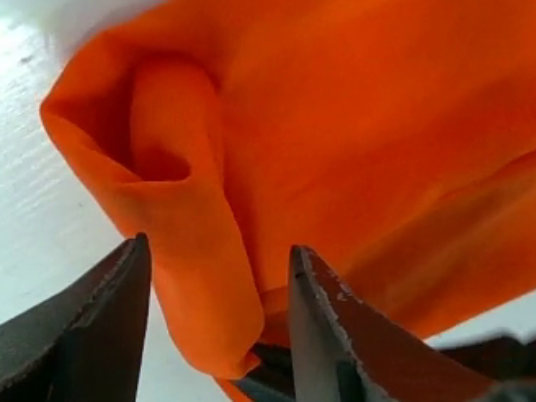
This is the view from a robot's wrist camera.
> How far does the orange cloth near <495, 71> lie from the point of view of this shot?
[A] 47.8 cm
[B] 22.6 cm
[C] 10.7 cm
[B]
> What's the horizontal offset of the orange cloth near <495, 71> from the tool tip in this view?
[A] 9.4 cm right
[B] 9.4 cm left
[A]
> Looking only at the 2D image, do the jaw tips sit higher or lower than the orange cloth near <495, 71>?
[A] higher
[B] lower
[B]
